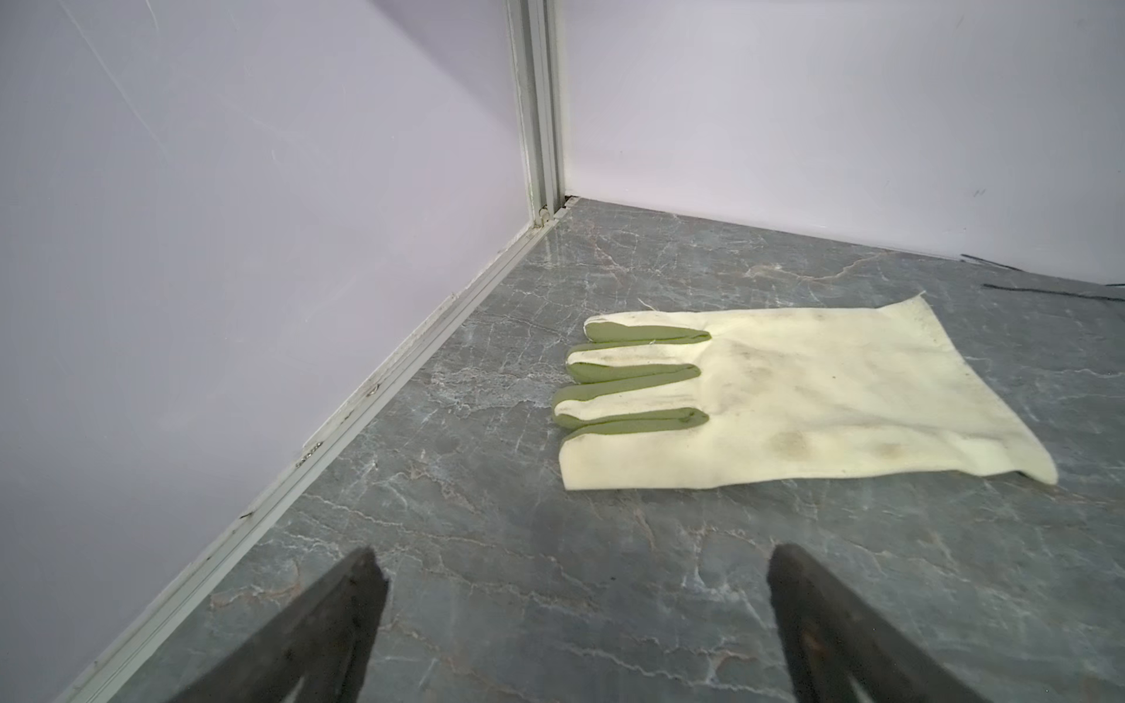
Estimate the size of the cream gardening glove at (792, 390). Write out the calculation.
Real size ≈ 26.5 cm
Edges: (555, 394), (990, 388)
Size in pixels = √((990 − 555)² + (394 − 388)²) = 435 px
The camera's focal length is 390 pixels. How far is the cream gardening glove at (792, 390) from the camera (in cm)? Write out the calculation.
Distance from the camera = focal length × real size ÷ size in pixels = 390 × 26.5 ÷ 435 = 23.8 cm
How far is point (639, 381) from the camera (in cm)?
24.6
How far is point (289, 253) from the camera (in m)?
0.241
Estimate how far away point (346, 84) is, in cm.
25.9
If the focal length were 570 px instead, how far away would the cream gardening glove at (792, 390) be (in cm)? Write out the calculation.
Distance from the camera = focal length × real size ÷ size in pixels = 570 × 26.5 ÷ 435 = 34.7 cm
